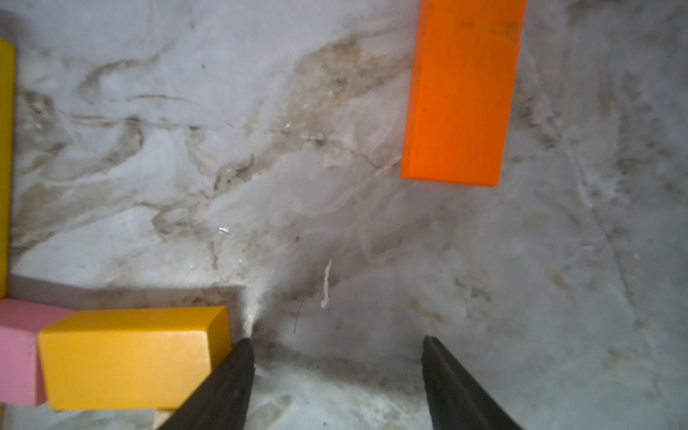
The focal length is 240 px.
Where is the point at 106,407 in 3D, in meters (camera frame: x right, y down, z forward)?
(-0.082, 0.064, 0.086)

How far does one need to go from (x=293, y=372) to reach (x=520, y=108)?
128 millimetres

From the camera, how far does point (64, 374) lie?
0.084 metres

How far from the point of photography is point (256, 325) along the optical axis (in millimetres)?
97

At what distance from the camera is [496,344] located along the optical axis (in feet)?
0.316

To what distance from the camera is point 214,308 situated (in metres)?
0.093

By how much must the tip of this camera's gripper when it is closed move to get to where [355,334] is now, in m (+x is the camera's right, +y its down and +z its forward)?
(0.006, -0.005, 0.002)

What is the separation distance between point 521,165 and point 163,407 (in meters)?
0.152

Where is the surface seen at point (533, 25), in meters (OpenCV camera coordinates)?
(0.068, -0.061, 0.083)

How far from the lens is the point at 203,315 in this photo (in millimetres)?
89

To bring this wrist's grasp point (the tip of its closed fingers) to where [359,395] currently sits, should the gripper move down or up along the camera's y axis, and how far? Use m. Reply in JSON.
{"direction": "down", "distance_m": 0.019}

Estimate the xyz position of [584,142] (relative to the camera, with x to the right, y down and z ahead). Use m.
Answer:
(0.089, -0.024, 0.087)

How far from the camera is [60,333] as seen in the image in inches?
3.24

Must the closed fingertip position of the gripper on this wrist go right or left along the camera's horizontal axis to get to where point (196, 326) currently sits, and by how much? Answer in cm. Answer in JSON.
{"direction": "left", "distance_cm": 4.9}

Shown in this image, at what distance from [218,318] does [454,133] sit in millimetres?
101

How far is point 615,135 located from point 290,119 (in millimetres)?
118

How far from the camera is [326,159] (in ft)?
0.294

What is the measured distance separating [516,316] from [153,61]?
163mm

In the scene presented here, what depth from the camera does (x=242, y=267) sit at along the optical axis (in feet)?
0.310

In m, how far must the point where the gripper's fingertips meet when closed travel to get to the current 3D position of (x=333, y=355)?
0.005

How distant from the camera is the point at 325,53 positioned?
0.086 metres

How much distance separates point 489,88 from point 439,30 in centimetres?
2.2
